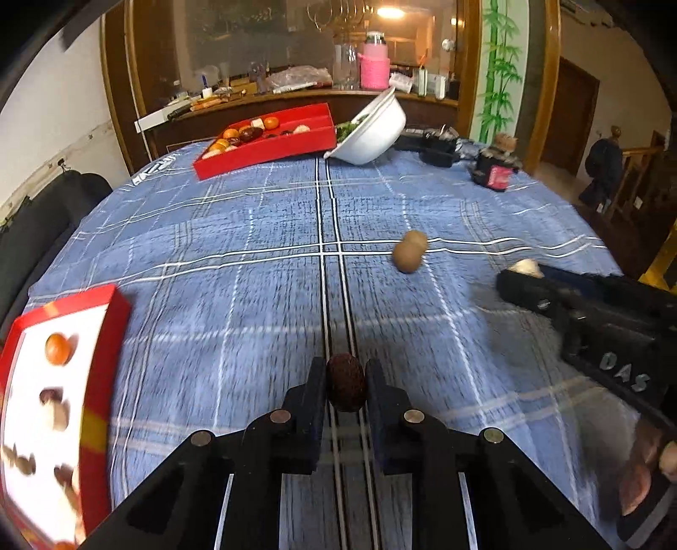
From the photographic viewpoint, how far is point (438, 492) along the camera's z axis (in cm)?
4.3

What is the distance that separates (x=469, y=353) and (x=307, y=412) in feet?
0.408

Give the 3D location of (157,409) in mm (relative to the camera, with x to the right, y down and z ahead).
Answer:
(-120, 72, 129)

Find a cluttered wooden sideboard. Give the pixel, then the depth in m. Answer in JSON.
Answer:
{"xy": [296, 95], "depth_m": 0.559}

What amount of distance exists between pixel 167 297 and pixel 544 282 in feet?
0.876

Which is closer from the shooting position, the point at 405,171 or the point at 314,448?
the point at 314,448

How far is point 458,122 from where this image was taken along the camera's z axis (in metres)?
0.550

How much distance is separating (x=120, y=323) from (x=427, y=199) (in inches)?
12.68

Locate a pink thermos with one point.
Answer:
(375, 64)

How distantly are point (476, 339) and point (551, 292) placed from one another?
0.077 m

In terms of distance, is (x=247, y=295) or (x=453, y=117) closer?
(x=247, y=295)

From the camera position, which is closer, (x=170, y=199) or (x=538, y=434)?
(x=538, y=434)

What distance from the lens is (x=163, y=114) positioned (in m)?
0.595

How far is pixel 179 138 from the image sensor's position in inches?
28.35

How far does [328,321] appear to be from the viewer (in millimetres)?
175

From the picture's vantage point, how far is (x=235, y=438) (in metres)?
0.065

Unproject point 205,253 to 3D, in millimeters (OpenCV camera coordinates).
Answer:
(-130, -46, 226)

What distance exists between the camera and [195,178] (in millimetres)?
360

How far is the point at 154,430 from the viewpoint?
0.393 ft
